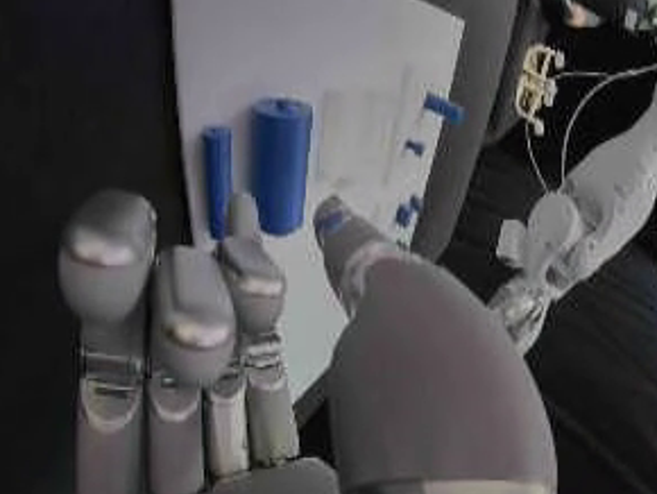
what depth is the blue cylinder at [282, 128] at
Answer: ~0.147 meters
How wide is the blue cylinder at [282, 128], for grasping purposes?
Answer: ~0.030 meters
